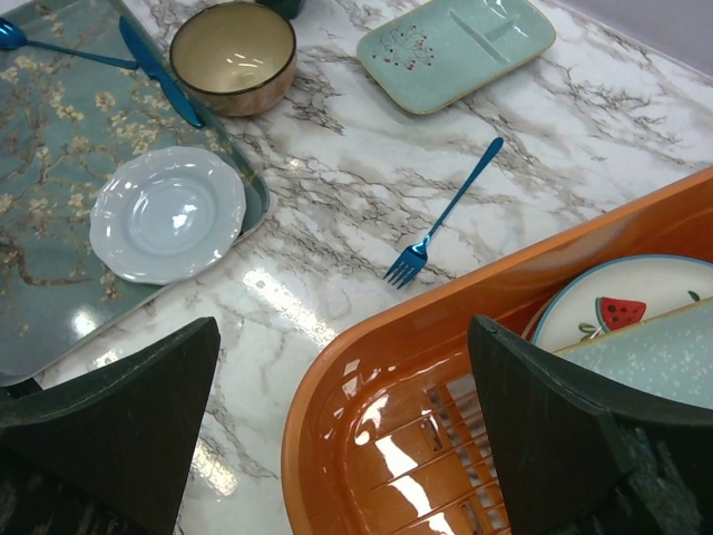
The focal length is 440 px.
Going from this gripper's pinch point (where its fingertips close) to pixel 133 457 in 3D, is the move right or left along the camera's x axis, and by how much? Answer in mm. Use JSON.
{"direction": "left", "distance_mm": 42}

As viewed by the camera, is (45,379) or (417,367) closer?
(417,367)

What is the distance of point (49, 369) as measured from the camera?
387 millimetres

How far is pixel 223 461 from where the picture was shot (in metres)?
0.358

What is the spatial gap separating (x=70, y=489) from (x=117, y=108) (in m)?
0.523

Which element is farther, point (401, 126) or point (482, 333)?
point (401, 126)

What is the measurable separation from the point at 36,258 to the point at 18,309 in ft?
0.170

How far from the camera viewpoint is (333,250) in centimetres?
42.7

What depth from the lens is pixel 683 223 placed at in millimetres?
313

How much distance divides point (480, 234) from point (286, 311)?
202 millimetres

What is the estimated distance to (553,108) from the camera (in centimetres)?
48.9

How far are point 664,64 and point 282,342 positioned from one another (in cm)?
54.3

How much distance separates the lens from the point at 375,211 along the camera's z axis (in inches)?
17.43

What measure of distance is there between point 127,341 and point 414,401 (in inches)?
10.39

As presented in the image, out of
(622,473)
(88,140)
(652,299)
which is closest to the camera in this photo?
(622,473)

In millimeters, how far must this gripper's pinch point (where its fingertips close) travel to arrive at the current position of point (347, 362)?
93

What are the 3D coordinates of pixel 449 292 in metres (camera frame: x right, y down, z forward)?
(0.048, 0.012, 0.232)

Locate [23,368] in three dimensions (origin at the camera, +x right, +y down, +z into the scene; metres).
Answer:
(-0.300, 0.088, 0.386)

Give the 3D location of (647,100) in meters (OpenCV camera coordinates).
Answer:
(0.327, -0.192, 0.491)

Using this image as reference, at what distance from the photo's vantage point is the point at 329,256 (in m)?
0.424

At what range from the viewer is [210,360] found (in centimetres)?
14.0

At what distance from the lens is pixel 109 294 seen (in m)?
0.409

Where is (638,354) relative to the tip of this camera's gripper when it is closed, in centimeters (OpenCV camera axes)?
(18.3, 3.4, 12.5)

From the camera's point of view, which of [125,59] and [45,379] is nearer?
[45,379]

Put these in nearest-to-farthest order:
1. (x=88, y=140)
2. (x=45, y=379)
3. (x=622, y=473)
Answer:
(x=622, y=473)
(x=45, y=379)
(x=88, y=140)

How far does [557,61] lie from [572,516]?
1.840ft

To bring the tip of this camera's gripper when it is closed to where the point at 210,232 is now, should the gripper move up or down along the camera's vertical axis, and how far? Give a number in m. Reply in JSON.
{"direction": "up", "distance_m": 0.055}
